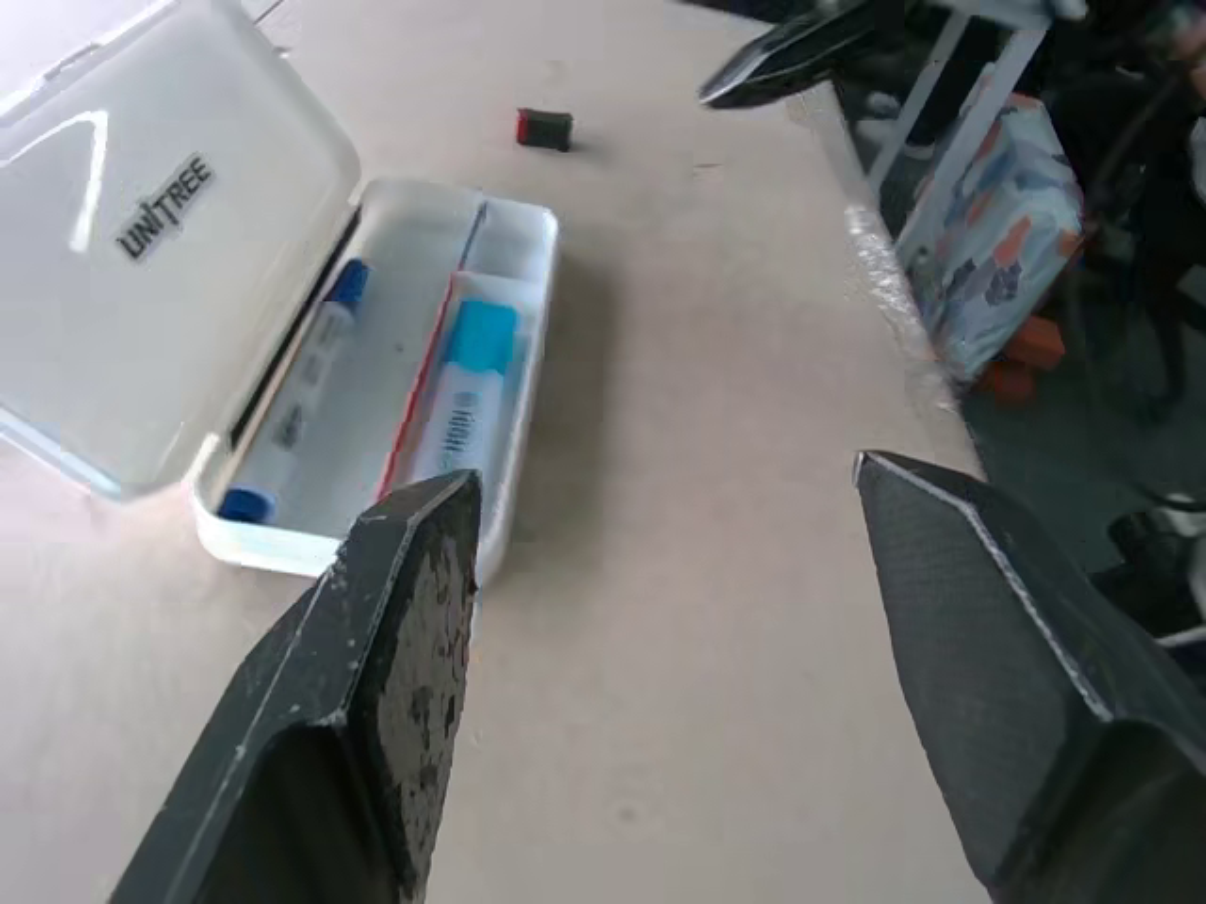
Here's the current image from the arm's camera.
Q1. In the real world, how wide is the dark blue cap near (483, 330) in meters?
A1. 0.022 m

